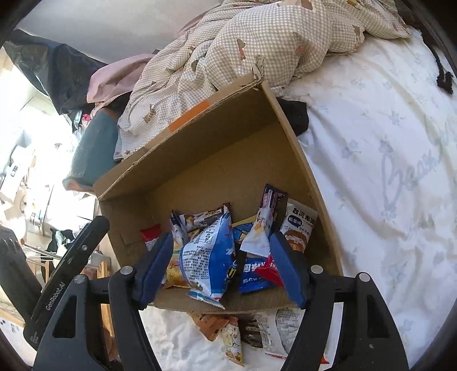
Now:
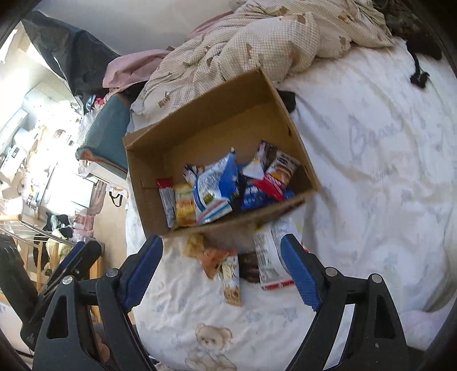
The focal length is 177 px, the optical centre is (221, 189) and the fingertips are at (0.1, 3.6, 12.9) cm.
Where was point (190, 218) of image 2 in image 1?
[182, 280]
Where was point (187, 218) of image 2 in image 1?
[178, 280]
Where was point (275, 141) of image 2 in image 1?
[284, 185]
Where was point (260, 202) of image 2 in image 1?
[264, 284]
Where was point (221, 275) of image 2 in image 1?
[222, 339]
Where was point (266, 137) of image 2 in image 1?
[273, 179]
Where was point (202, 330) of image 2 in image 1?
out of view
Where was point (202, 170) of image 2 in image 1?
[191, 224]
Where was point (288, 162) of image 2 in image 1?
[303, 220]
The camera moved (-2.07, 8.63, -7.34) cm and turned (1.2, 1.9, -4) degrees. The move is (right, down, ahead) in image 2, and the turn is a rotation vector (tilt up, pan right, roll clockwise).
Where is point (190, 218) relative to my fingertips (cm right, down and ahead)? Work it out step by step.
In image 1: (182, 280)
Lens distortion: too large to triangulate
Depth by eye ≈ 30.3 cm
Right of the camera = (x − centre x) × depth ÷ focal length = (190 − 221) × 30.3 ÷ 177 = -5.3 cm
Down from the camera = (y − centre y) × depth ÷ focal length = (218 − 189) × 30.3 ÷ 177 = 5.0 cm
From the fingertips = (right, down, depth) − fingertips = (-5.3, 5.0, 30.3) − (0.1, 3.6, 12.9) = (-5.4, 1.4, 17.4) cm
Would the fingertips close on that exact spot? no
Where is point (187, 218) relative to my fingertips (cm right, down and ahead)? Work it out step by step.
In image 1: (178, 280)
Lens distortion: too large to triangulate
Depth by eye ≈ 30.4 cm
Right of the camera ≈ -6.0 cm
Down from the camera ≈ 5.1 cm
From the fingertips = (right, down, depth) − fingertips = (-6.0, 5.1, 30.4) − (0.1, 3.6, 12.9) = (-6.1, 1.5, 17.5) cm
Would the fingertips close on that exact spot? no
